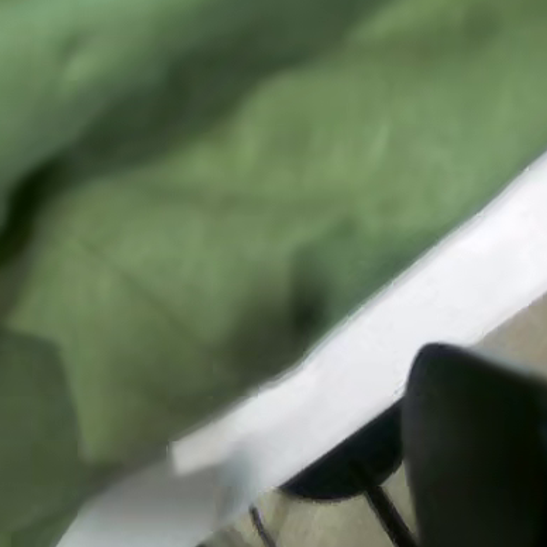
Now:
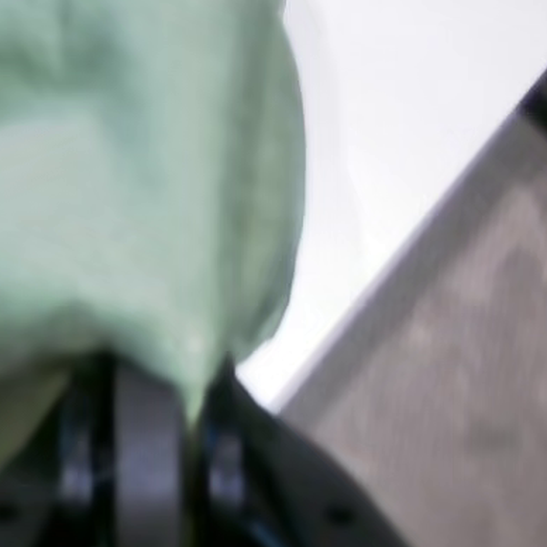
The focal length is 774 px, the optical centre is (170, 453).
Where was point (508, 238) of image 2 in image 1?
out of view
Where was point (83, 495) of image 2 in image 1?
on the gripper
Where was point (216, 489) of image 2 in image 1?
on the gripper
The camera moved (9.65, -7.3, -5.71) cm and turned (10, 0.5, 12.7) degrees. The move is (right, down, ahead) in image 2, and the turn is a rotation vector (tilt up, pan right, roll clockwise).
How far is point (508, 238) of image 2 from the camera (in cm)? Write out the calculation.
In image 1: out of view, so can't triangulate
Depth ≈ 90.4 cm
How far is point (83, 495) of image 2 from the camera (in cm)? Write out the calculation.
In image 1: it moves with the camera, so can't triangulate
Depth ≈ 9.0 cm
